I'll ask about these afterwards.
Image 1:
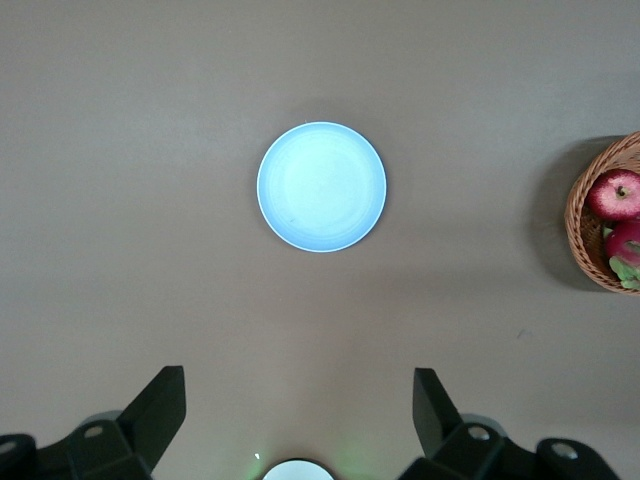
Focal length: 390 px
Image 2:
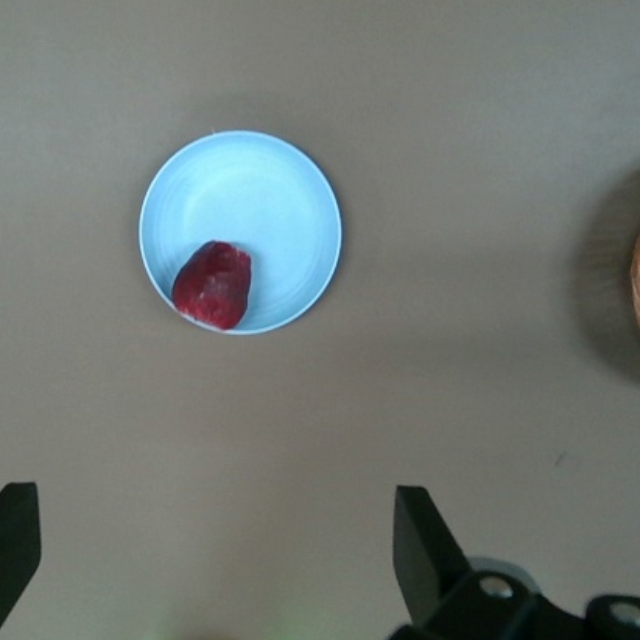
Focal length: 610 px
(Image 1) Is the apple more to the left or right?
right
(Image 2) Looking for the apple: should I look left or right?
left
